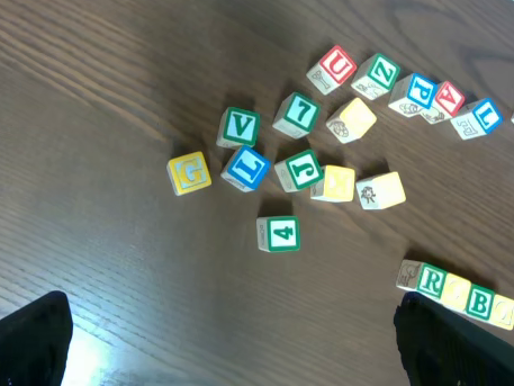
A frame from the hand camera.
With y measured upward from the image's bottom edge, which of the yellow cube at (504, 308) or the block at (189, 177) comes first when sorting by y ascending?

the yellow cube

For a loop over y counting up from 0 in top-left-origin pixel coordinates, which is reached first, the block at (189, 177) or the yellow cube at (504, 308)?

the block

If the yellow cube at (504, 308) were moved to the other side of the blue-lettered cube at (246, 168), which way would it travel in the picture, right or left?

left

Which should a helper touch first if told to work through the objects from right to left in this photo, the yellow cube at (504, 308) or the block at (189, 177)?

the yellow cube

